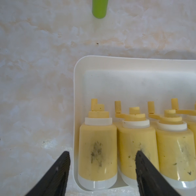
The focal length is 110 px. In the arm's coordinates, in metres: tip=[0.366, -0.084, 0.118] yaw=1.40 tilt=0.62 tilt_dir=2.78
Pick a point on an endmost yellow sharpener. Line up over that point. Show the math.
Endmost yellow sharpener: pixel (97, 146)
Going straight down, the gripper lands at: (100, 149)
Error right in the picture ≈ -0.004 m
Error up in the picture ≈ 0.003 m
Picture right, in the arm's axes = (cos(yaw), sin(yaw)) = (cos(1.40), sin(1.40)) = (0.170, 0.985)
Picture up, in the arm's axes = (-sin(yaw), cos(yaw)) = (-0.985, 0.170)
Move = error right × picture right + error up × picture up = -0.004 × (0.170, 0.985) + 0.003 × (-0.985, 0.170) = (-0.004, -0.003) m
Goal = tip + move = (0.366, -0.084) + (-0.004, -0.003) = (0.362, -0.087) m
Distance to move = √((-0.004)² + (-0.003)²) = 0.005 m
Lined up before moving (within 0.02 m)? 0.005 < 0.02, so yes
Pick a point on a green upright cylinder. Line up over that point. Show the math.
Green upright cylinder: pixel (99, 8)
Going straight down, the gripper lands at: (100, 149)
Error right in the picture ≈ 0.005 m
Error up in the picture ≈ 0.216 m
Picture right, in the arm's axes = (cos(yaw), sin(yaw)) = (cos(1.40), sin(1.40)) = (0.170, 0.985)
Picture up, in the arm's axes = (-sin(yaw), cos(yaw)) = (-0.985, 0.170)
Move = error right × picture right + error up × picture up = 0.005 × (0.170, 0.985) + 0.216 × (-0.985, 0.170) = (-0.212, 0.042) m
Goal = tip + move = (0.366, -0.084) + (-0.212, 0.042) = (0.154, -0.042) m
Distance to move = √((-0.212)² + 0.042²) = 0.216 m
Lined up before moving (within 0.02 m)? 0.216 ≥ 0.02, so no
